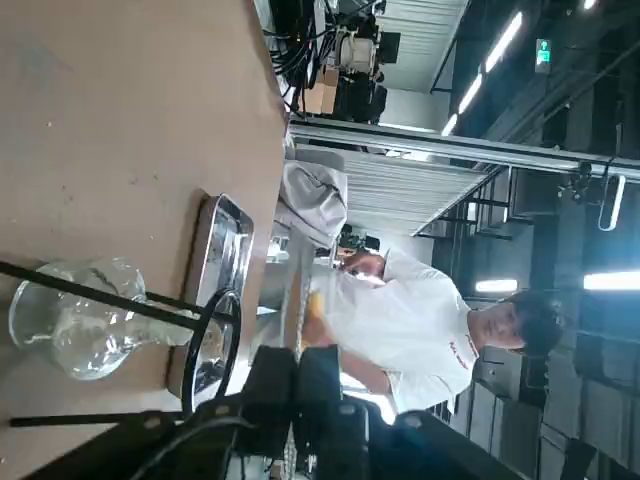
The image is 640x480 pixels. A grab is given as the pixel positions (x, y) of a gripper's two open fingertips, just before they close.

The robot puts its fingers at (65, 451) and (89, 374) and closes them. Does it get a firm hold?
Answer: Yes

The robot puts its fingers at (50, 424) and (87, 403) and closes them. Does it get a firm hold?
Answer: No

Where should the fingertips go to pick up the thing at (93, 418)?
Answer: [[51, 436], [65, 391]]

